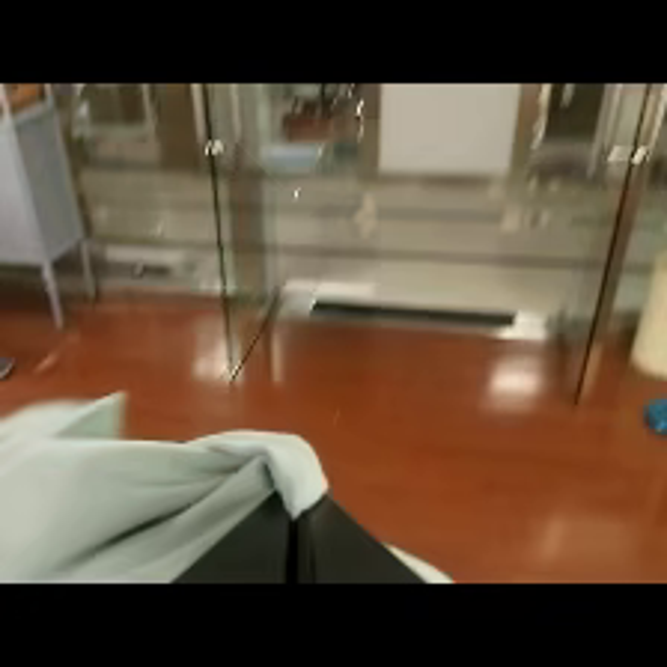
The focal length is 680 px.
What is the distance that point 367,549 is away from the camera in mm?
147
